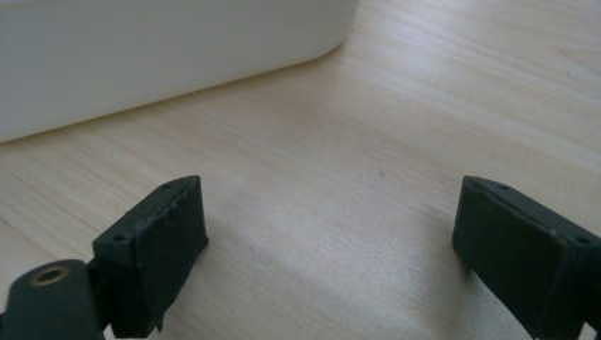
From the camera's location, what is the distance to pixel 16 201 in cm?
10.9

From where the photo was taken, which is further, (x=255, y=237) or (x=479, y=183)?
(x=255, y=237)

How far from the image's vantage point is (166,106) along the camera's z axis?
5.05 inches

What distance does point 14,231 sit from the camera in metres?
0.104

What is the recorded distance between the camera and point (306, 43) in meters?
0.128

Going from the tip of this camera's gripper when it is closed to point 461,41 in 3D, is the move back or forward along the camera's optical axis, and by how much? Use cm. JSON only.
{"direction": "forward", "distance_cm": 3.3}

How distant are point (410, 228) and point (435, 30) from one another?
104 mm

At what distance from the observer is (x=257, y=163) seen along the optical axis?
115mm

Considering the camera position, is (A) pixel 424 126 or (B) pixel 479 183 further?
(A) pixel 424 126

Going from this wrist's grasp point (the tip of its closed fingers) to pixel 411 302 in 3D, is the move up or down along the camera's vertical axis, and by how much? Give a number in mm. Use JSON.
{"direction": "down", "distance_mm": 32}

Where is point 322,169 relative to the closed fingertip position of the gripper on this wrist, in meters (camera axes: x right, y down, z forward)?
(0.000, -0.009, 0.002)

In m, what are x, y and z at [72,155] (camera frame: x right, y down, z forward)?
(-0.087, -0.006, 0.118)

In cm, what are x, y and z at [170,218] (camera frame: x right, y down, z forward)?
(-3.0, 1.1, 7.1)

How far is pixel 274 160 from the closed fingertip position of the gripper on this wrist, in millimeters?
22

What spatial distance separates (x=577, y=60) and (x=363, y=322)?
15.4cm

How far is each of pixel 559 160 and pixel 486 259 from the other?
0.232 feet

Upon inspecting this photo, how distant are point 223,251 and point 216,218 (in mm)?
12

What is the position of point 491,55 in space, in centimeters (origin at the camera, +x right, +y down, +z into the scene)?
(8.9, -5.3, 14.2)

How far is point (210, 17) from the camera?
0.107 meters

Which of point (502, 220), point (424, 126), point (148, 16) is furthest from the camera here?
point (424, 126)

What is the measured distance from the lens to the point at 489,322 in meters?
0.090

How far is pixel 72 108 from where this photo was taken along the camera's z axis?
0.377 feet

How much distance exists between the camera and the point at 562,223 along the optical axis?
0.207 feet

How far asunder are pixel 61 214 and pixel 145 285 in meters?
0.069

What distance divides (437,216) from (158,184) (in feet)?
0.327

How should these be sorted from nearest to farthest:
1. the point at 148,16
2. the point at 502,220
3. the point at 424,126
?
1. the point at 502,220
2. the point at 148,16
3. the point at 424,126
